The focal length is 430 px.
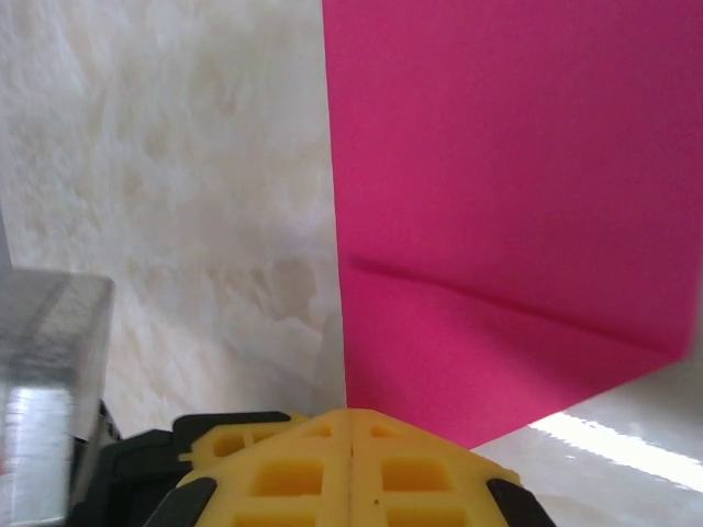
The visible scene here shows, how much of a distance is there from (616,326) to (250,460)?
0.262 feet

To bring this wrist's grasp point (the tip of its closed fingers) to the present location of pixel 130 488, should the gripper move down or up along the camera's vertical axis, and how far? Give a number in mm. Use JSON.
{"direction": "down", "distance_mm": 25}

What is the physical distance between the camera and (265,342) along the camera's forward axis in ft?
0.597

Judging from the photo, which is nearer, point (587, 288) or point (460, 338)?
point (587, 288)

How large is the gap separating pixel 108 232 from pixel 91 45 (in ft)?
0.357

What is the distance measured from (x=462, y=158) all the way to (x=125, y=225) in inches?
8.61

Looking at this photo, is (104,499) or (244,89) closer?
(104,499)

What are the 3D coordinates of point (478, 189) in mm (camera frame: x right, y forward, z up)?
(32, 108, 20)

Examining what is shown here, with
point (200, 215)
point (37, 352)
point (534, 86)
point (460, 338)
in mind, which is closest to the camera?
point (37, 352)

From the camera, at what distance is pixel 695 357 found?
8.5 cm

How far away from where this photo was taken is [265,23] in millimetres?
147

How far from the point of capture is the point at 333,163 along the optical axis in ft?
0.455

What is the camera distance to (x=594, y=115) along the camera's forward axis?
0.291 feet

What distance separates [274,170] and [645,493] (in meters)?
0.142

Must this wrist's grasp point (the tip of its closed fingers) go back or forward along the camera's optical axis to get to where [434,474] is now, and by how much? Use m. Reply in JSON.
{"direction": "back", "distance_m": 0.023}

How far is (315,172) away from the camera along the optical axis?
5.69 inches

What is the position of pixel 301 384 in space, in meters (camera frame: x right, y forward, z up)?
(-0.020, 0.171, -0.046)

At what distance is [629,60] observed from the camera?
0.273 ft

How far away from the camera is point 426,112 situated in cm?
11.4

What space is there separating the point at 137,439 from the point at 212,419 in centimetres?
2.3

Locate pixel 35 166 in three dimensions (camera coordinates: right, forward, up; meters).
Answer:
(-0.263, 0.355, 0.085)

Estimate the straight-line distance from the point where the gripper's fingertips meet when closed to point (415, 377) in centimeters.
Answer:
4.3

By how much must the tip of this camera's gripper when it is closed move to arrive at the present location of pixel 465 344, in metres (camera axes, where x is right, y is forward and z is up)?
(0.030, 0.025, 0.014)

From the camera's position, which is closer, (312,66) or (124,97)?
(312,66)

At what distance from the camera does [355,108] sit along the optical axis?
0.129m

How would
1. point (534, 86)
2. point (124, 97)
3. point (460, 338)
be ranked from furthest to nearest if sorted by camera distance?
point (124, 97) > point (460, 338) > point (534, 86)

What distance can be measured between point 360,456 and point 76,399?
5.1 centimetres
